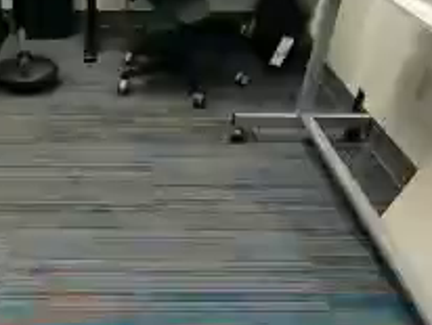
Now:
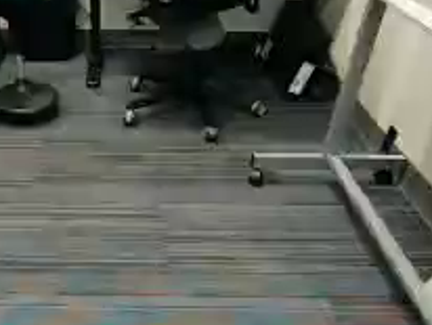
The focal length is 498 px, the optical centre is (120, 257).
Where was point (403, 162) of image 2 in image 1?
[369, 120]
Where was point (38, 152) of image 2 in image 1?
[41, 116]
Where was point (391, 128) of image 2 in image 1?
[359, 92]
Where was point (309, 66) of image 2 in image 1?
[288, 40]
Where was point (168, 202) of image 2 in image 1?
[158, 156]
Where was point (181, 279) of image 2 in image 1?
[168, 217]
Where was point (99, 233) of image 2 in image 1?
[96, 182]
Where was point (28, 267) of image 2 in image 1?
[33, 208]
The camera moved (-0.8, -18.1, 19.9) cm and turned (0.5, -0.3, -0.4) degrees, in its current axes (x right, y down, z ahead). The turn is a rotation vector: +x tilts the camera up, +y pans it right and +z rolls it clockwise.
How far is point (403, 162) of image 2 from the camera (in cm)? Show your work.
Same point in image 1: (369, 120)
Lens distortion: small
With the camera's turn undone = (369, 120) rotated by (-0.5, 0.3, 0.4) degrees = (373, 126)
Shift in y = 126 - 162 = -36 px
Pixels from centre = 126 - 257 = -131 px
Depth = (focal length × move down - pixels from centre × move ahead) / shift = (498 × (-18.1) - (-131) × 19.9) / (-36) = (-9013.8 - (-2606.9)) / (-36) = -6406.9 / (-36) = 178.0 cm
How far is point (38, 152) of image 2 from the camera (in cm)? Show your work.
Same point in image 1: (41, 116)
Lens distortion: small
With the camera's turn undone = (41, 116) rotated by (-0.5, 0.3, 0.4) degrees = (45, 120)
Shift in y = 120 - 152 = -32 px
Pixels from centre = 120 - 257 = -137 px
Depth = (focal length × move down - pixels from centre × move ahead) / shift = (498 × (-18.1) - (-137) × 19.9) / (-32) = (-9013.8 - (-2726.3)) / (-32) = -6287.5 / (-32) = 196.5 cm
